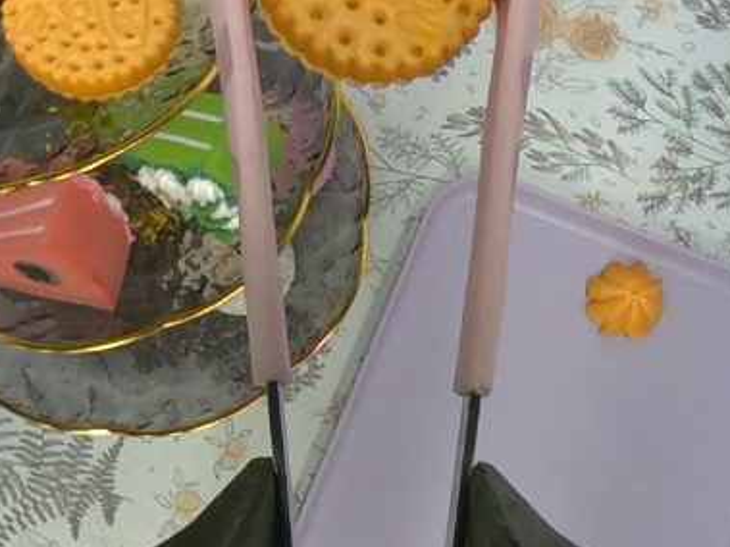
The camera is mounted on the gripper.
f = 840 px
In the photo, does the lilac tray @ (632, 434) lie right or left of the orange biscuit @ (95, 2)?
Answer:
right
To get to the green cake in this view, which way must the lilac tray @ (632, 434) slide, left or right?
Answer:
left
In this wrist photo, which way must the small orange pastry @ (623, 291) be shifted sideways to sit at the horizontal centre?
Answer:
left
